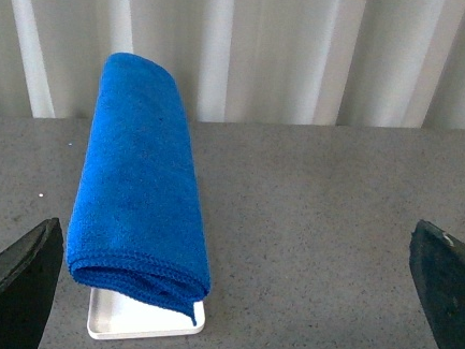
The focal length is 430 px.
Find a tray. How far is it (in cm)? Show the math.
Pixel: (128, 317)
Edges: (88, 313), (203, 325)
Apparent span = √((203 − 88)² + (325 − 313)²) = 116 px
True span ≈ 10.8 cm
Depth = focal length × true span ÷ apparent span = 430 × 10.8 ÷ 116 = 40.0 cm
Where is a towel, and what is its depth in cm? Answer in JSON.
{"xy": [137, 184], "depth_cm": 33.5}
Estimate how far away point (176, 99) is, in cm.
50.4
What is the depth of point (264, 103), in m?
0.753
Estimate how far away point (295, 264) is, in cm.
46.3
